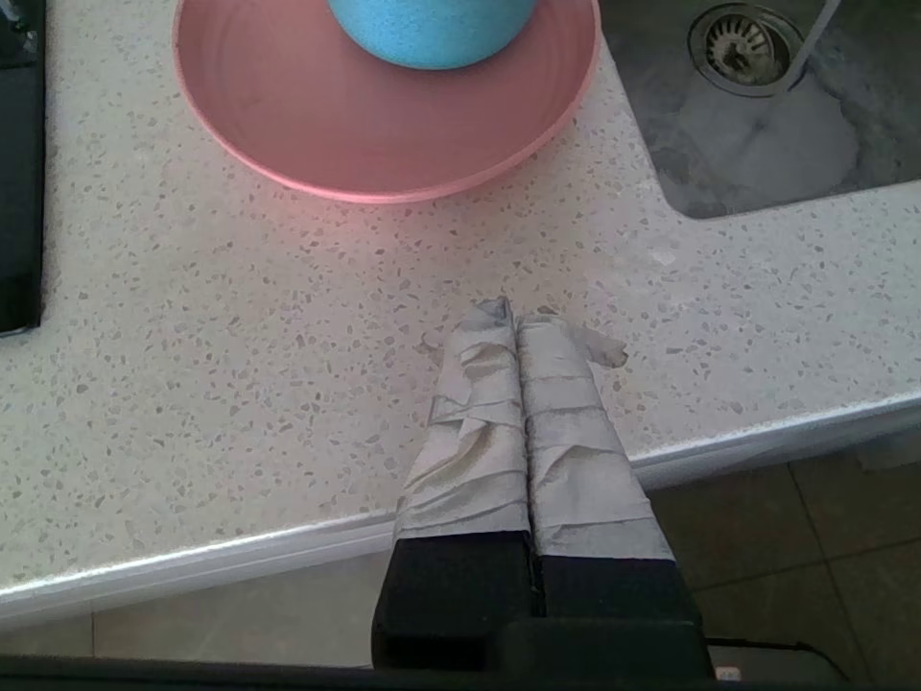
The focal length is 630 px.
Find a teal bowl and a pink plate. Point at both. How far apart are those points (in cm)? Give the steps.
Teal bowl: pixel (426, 35), depth ≈ 27.7 cm
Pink plate: pixel (366, 131), depth ≈ 29.0 cm
Difference across the image ≈ 4.8 cm
Depth difference = 29.0 − 27.7 = 1.3 cm
Total distance = √(difference across the image² + depth difference²) = √(4.8² + 1.3²) = 5.0 cm
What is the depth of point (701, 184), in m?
0.29
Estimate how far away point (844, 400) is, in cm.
25.8
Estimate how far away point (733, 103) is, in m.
0.31
